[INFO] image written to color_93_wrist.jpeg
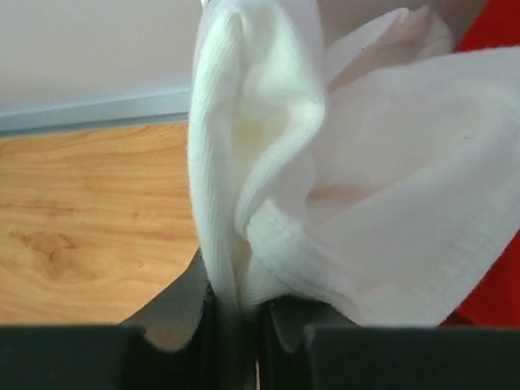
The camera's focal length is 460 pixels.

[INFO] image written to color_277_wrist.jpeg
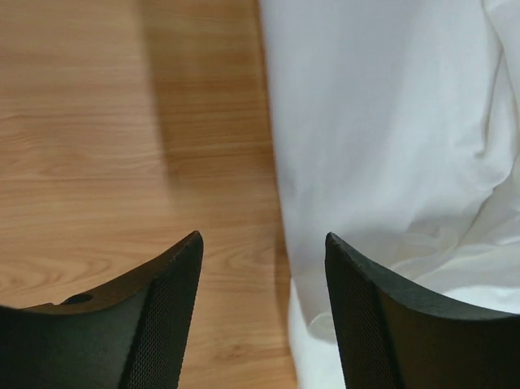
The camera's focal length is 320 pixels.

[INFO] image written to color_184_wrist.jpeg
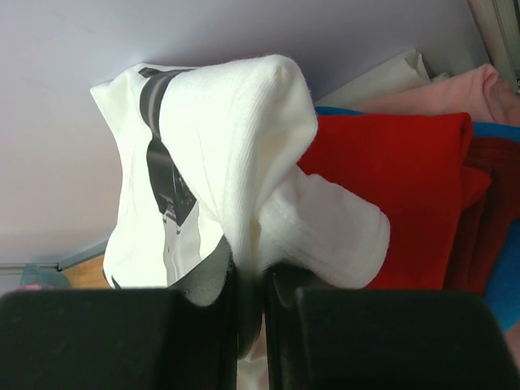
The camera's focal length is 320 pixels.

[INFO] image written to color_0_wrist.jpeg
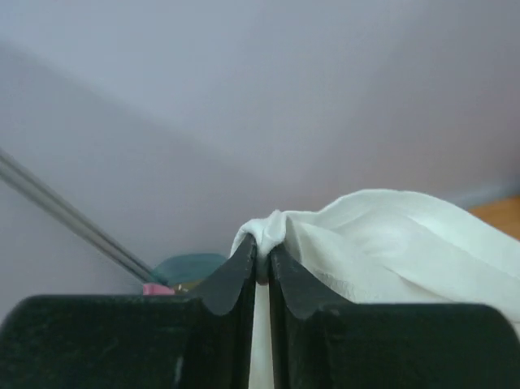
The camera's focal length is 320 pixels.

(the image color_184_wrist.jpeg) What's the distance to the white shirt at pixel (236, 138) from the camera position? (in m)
0.096 m
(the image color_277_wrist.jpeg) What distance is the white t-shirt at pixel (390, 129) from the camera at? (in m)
0.167 m
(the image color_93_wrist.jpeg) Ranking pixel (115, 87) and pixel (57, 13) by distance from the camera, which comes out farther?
pixel (115, 87)
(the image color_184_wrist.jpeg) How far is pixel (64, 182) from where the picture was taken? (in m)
0.378 m
